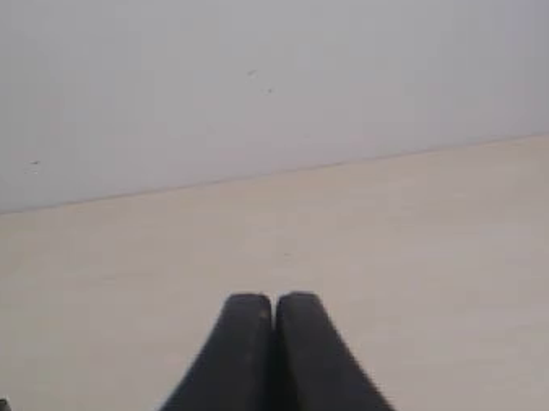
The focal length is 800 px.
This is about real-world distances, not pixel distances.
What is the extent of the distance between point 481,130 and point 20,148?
390 millimetres

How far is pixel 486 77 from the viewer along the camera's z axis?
0.67 m

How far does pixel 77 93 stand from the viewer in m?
0.62

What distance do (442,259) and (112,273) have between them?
0.768 ft

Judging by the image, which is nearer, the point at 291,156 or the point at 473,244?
the point at 473,244

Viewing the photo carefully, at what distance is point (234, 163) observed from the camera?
67.9 cm

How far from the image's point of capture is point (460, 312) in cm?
50.8

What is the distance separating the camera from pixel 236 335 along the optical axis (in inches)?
4.03

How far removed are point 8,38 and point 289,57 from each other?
21.4 centimetres

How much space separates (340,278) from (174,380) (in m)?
0.14

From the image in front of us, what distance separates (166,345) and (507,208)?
11.03 inches

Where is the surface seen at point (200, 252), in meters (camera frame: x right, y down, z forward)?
(-0.055, 0.035, 0.598)

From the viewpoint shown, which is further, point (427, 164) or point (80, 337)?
point (427, 164)

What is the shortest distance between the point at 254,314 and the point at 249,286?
446mm

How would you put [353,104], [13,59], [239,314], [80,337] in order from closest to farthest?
[239,314], [80,337], [13,59], [353,104]

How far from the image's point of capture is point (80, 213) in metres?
0.67

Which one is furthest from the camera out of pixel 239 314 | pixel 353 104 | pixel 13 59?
pixel 353 104

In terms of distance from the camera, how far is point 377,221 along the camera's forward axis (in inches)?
24.20

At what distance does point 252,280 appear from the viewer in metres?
0.56

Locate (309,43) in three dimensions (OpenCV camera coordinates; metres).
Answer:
(0.028, -0.128, 0.625)

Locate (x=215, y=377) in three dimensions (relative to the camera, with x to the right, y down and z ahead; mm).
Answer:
(-7, 19, 92)

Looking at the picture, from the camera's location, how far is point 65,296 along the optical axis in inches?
22.19

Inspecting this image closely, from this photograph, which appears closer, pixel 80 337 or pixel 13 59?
pixel 80 337
